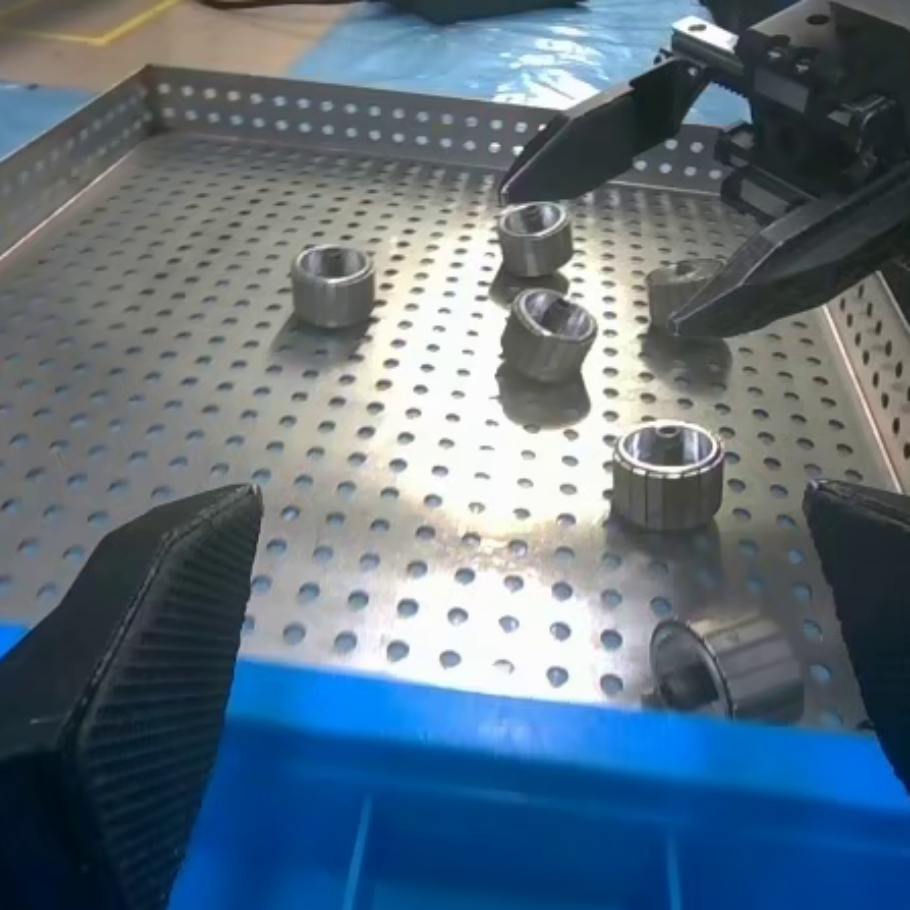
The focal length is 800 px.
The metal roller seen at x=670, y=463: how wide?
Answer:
It's about 3.5 centimetres across.
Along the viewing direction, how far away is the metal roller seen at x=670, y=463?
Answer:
About 27.4 centimetres from the camera.
